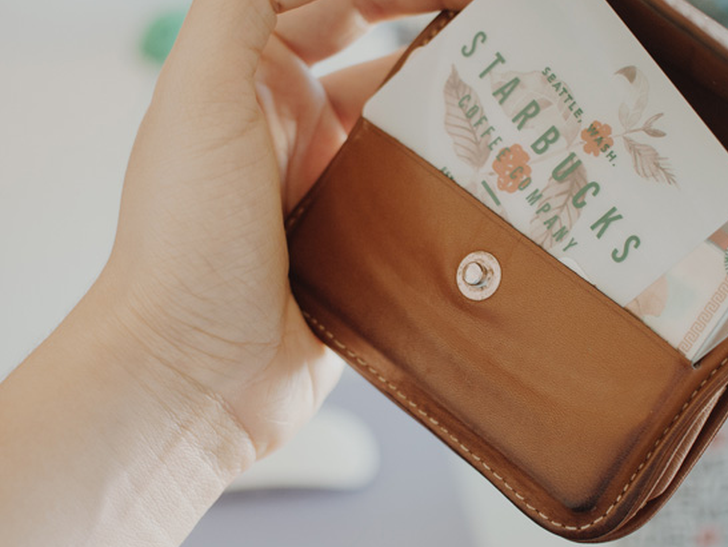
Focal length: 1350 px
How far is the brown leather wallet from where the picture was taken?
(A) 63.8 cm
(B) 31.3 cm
B
